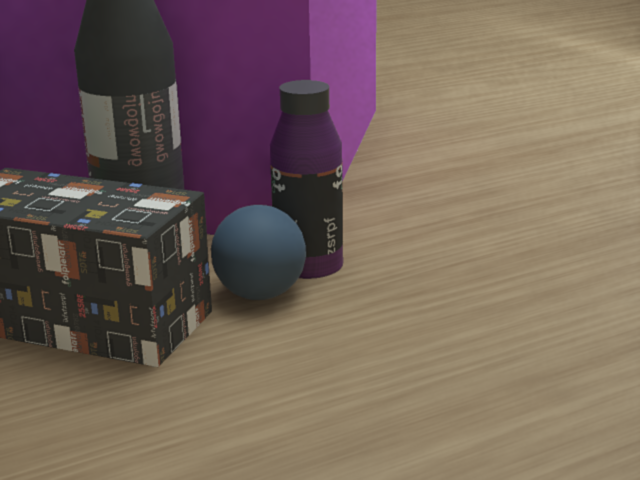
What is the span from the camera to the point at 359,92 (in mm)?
863

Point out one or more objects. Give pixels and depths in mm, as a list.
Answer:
- box (101, 265): 541 mm

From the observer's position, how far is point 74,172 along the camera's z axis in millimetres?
716

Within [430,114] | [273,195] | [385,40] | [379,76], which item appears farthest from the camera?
[385,40]

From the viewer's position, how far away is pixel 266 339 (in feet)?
1.908

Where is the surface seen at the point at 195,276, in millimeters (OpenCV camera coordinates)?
(-70, 21, 584)

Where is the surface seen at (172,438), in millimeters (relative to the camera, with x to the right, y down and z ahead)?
(-71, 95, 496)

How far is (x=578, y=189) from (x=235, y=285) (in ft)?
1.010

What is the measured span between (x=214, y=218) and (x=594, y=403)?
0.300 meters

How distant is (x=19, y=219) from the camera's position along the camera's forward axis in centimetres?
54.9

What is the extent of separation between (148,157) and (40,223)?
0.111m

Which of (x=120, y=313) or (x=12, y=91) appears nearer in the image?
(x=120, y=313)

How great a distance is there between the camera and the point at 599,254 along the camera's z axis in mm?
675

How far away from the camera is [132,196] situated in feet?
1.888

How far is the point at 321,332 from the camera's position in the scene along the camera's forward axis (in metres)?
0.588

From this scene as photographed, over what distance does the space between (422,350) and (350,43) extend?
1.043 feet

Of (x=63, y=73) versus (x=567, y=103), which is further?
(x=567, y=103)

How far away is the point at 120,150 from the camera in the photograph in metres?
0.633
